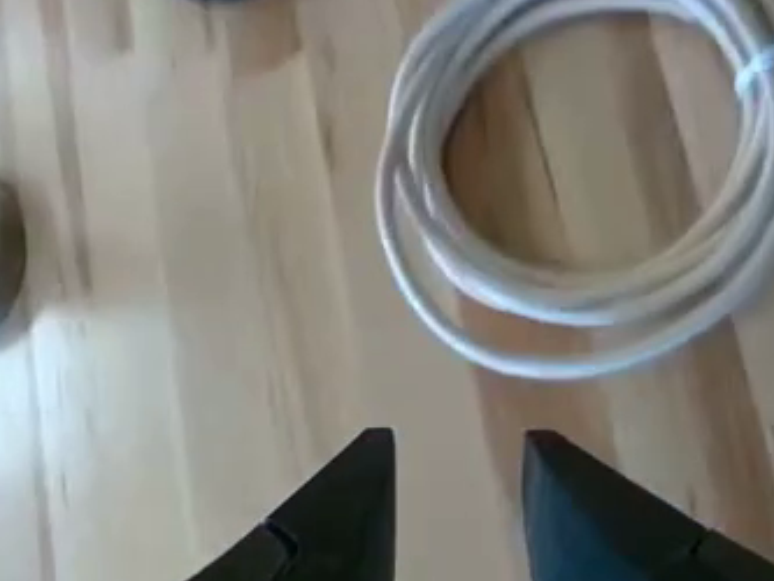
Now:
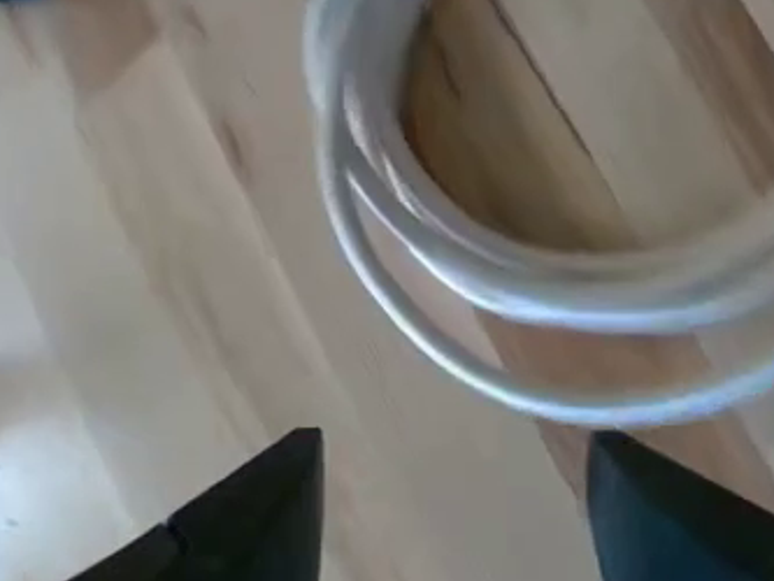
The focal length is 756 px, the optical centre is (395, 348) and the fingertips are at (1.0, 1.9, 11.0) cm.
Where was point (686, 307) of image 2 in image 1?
[590, 312]
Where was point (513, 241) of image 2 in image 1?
[492, 248]
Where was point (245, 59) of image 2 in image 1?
[353, 83]
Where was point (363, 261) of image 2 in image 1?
[389, 236]
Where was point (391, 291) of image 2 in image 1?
[404, 266]
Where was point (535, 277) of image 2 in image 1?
[499, 273]
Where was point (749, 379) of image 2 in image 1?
[613, 362]
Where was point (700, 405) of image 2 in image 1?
[572, 367]
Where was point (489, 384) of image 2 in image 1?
[451, 338]
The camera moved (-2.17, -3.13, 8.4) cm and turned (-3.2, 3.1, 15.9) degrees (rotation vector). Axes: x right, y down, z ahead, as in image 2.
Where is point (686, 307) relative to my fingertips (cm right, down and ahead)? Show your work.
Match in image 1: (590, 312)
Lens distortion: small
Without the rotation = (590, 312) rotated by (3.2, -3.1, -15.9) degrees = (526, 224)
Parallax in x = 526 - 686 = -160 px
Pixels from centre = 526 - 395 = 131 px
Depth = (focal length × move right - pixels from centre × move ahead) / parallax = (756 × (-2.17) - 131 × 8.4) / (-160) = (-1640.52 - 1100.4) / (-160) = -2740.92 / (-160) = 17.1 cm
Right of the camera = (x - centre x) × depth / focal length = (686 - 395) × 17.1 / 756 = 6.6 cm
Down from the camera = (y - centre y) × depth / focal length = (307 - 348) × 17.1 / 756 = -0.9 cm
Offset = (right, down, depth) - fingertips = (6.6, -0.9, 17.1) - (1.0, 1.9, 11.0) = (5.6, -2.8, 6.1) cm
Would closing now pinch that exact spot? no
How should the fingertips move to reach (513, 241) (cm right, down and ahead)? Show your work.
Match in image 1: (492, 248)
Lens distortion: small
Without the rotation = (492, 248) rotated by (3.2, -3.1, -15.9) degrees = (415, 188)
Parallax in x = 415 - 513 = -98 px
Pixels from centre = 415 - 395 = 20 px
Depth = (focal length × move right - pixels from centre × move ahead) / parallax = (756 × (-2.17) - 20 × 8.4) / (-98) = (-1640.52 - 168) / (-98) = -1808.52 / (-98) = 18.5 cm
Right of the camera = (x - centre x) × depth / focal length = (513 - 395) × 18.5 / 756 = 2.9 cm
Down from the camera = (y - centre y) × depth / focal length = (241 - 348) × 18.5 / 756 = -2.6 cm
Offset = (right, down, depth) - fingertips = (2.9, -2.6, 18.5) - (1.0, 1.9, 11.0) = (1.9, -4.5, 7.5) cm
Would closing now pinch that exact spot? no
